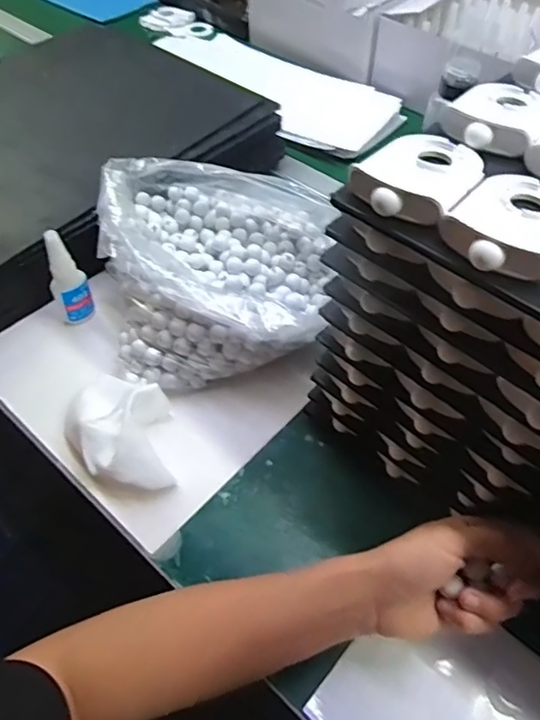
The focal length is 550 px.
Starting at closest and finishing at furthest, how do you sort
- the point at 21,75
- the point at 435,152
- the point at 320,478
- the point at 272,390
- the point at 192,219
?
the point at 435,152 → the point at 320,478 → the point at 272,390 → the point at 192,219 → the point at 21,75

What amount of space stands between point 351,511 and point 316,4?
72.5 cm

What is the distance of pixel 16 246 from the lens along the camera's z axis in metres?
0.538

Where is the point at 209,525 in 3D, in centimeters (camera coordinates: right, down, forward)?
(-4.8, 13.1, 43.7)

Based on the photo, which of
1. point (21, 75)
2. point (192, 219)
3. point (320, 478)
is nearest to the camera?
point (320, 478)

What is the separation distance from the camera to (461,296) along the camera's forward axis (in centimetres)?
28.9

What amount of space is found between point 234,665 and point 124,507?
0.158 metres

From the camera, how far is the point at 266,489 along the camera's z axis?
0.462m

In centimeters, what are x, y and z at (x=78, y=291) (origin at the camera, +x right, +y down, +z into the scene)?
(-18.7, -6.7, 53.8)

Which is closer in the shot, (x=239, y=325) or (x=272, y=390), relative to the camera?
(x=239, y=325)

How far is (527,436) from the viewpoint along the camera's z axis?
332mm

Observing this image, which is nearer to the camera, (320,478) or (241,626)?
(241,626)

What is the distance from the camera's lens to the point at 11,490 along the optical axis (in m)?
1.159

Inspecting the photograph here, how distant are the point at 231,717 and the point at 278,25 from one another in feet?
3.162

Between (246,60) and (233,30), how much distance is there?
0.453 feet

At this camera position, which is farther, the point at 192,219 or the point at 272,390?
the point at 192,219

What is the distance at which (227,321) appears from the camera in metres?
0.469

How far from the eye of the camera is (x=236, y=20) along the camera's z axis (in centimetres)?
100.0

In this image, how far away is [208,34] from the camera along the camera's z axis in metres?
0.963

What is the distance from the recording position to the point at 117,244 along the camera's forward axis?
1.654 feet

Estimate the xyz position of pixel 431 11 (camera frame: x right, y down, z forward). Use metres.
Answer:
(0.228, -0.492, 0.780)

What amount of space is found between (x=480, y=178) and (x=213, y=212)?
337mm

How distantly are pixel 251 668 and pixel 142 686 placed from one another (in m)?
0.068
